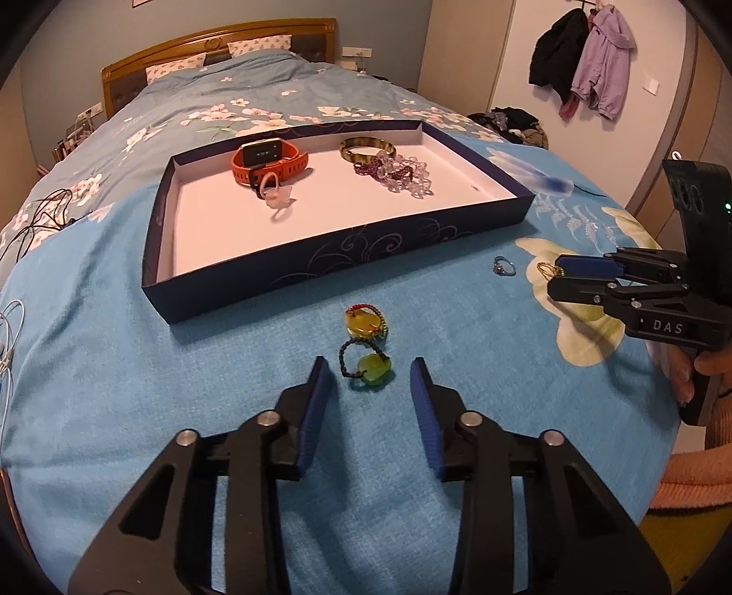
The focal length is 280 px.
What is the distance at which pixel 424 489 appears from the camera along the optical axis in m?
0.10

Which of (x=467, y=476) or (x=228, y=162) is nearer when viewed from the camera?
(x=467, y=476)

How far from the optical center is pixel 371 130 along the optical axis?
288 millimetres

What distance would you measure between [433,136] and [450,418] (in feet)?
1.06

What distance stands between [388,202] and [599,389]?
8.34 inches

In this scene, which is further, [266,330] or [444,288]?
[444,288]

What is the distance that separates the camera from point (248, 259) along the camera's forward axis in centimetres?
12.8

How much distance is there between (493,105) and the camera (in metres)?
1.51

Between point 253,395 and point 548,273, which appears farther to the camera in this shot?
point 548,273

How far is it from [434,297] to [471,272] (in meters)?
0.04

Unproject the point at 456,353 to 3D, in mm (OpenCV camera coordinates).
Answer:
(46, 30, 142)

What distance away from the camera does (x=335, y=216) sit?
0.20 metres

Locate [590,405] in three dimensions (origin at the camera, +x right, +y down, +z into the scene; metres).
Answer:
(0.136, 0.068, 0.123)

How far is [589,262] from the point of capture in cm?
17.1

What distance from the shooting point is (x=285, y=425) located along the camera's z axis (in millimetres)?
76

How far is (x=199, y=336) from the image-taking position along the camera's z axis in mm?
129

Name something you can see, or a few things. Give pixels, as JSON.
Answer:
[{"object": "green-stone ring", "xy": [368, 371]}, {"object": "pink ring", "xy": [275, 195]}, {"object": "orange watch", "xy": [270, 160]}, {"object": "crystal bracelet", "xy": [403, 172]}, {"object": "bangle", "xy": [366, 148]}, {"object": "yellow-stone ring", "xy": [364, 321]}]

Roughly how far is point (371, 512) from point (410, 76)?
2.87 metres
